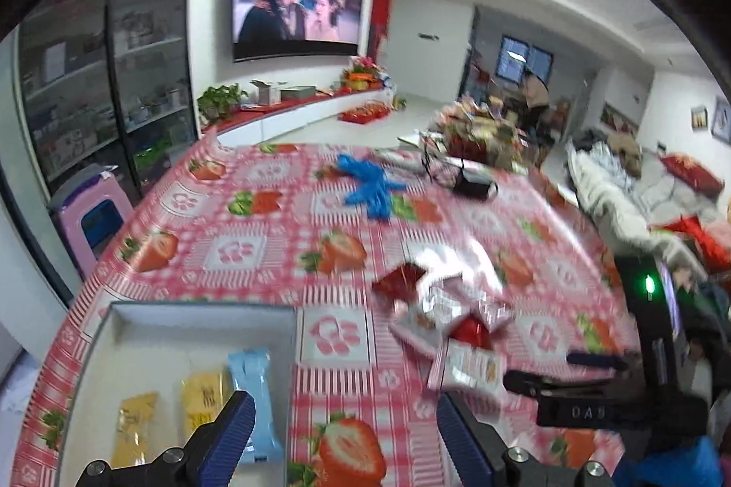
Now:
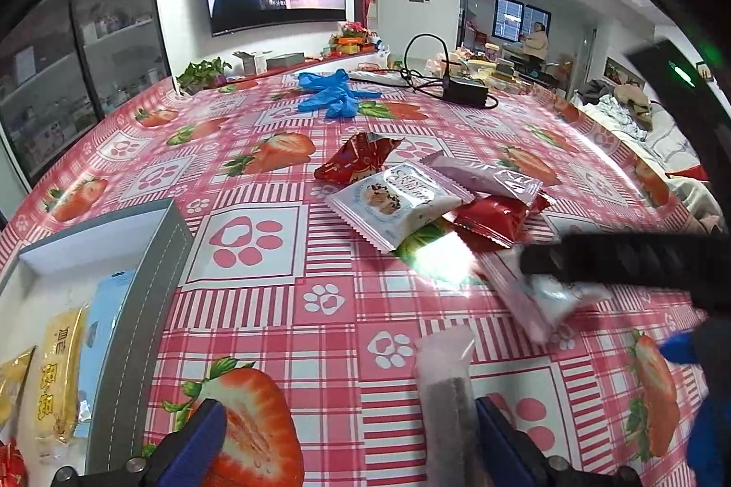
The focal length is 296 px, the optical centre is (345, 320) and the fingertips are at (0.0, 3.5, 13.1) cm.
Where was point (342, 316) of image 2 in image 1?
[399, 390]
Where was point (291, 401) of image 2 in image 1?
[377, 434]
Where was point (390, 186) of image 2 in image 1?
[430, 314]
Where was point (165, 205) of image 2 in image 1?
[284, 311]
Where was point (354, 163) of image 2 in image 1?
[402, 285]
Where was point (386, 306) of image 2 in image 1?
[421, 384]
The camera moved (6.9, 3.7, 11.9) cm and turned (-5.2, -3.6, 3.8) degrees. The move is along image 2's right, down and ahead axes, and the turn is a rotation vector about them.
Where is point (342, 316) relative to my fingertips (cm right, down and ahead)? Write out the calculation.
In image 1: (399, 390)
Lens distortion: small
Corrected for the turn = (399, 390) rotated by (5.2, 3.6, -3.8) degrees = (421, 359)
Shift in x = 421 − 342 = 79 px
Pixels from centre = 421 − 345 = 76 px
Depth = (focal length × move right − pixels from centre × move ahead) / shift = (296 × 6.9 − 76 × 11.9) / 79 = (2042.4 − 904.4) / 79 = 1138 / 79 = 14.4 cm
Right of the camera = (x − centre x) × depth / focal length = (342 − 345) × 14.4 / 296 = -0.1 cm
Down from the camera = (y − centre y) × depth / focal length = (316 − 320) × 14.4 / 296 = -0.2 cm
From the fingertips = (right, down, depth) − fingertips = (-0.1, -0.2, 14.4) − (0.0, 3.5, 13.1) = (-0.1, -3.7, 1.3) cm
If I closed now, would that point be between the fingertips? no
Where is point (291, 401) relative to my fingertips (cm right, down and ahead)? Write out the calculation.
In image 1: (377, 434)
Lens distortion: small
Corrected for the turn = (377, 434) rotated by (5.2, 3.6, -3.8) degrees = (401, 402)
Shift in x = 401 − 291 = 110 px
Pixels from centre = 401 − 345 = 56 px
Depth = (focal length × move right − pixels from centre × move ahead) / shift = (296 × 6.9 − 56 × 11.9) / 110 = (2042.4 − 666.4) / 110 = 1376 / 110 = 12.5 cm
Right of the camera ≈ -2.4 cm
Down from the camera ≈ 3.6 cm
From the fingertips = (right, down, depth) − fingertips = (-2.4, 3.6, 12.5) − (0.0, 3.5, 13.1) = (-2.4, 0.1, -0.6) cm
If I closed now, would that point be between the fingertips? maybe
